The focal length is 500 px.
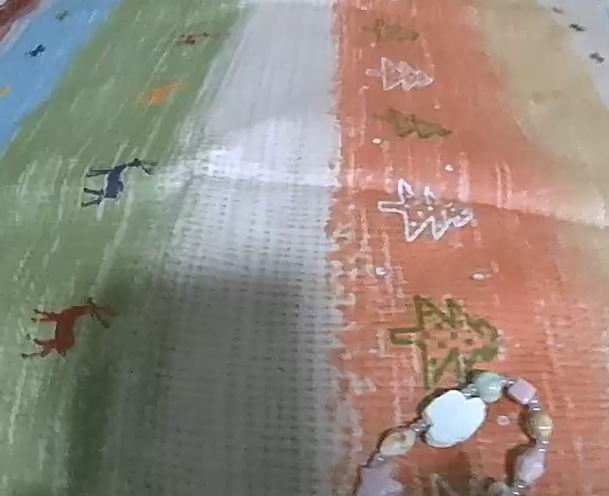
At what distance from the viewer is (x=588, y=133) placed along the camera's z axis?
0.945 ft

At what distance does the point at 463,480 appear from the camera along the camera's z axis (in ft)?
0.46

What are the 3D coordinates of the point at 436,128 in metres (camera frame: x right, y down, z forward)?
(0.070, -0.068, 0.266)

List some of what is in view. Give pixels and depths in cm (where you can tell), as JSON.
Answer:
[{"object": "beaded bracelet", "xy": [458, 462]}, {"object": "striped cloth", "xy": [243, 335], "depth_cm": 17.3}]

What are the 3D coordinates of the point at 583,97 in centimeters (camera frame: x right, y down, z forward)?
(19.7, -12.3, 32.2)

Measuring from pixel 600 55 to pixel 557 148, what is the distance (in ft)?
0.69

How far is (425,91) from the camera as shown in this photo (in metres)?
0.29

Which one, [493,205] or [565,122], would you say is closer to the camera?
[493,205]

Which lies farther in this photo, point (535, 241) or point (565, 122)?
point (565, 122)

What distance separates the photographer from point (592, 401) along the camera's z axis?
0.16m

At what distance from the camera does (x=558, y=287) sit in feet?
0.64

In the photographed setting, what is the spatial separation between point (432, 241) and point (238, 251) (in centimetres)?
8.0

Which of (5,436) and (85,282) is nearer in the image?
(5,436)

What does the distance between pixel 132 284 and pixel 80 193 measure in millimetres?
67

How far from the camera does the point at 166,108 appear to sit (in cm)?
26.7

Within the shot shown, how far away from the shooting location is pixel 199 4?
0.37 m

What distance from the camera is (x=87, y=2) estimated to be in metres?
0.40

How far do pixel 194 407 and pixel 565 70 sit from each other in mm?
366
